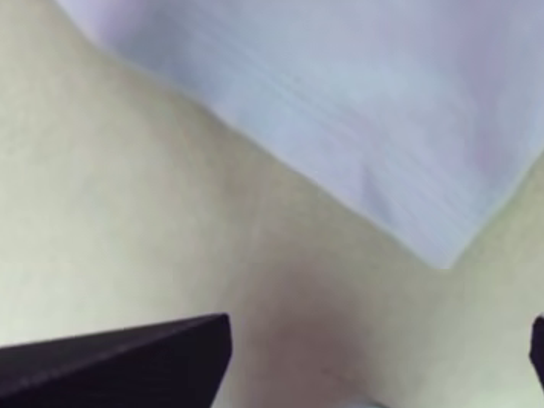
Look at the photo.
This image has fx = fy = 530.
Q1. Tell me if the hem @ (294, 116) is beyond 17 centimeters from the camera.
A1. no

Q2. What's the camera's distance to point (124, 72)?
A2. 12.2 centimeters

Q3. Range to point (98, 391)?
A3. 6.6 centimeters

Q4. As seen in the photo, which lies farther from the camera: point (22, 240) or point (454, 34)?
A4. point (22, 240)

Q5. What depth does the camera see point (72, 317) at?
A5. 15.7 centimeters

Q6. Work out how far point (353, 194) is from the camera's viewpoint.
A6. 13.6 centimeters

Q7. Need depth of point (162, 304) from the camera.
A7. 15.4 centimeters

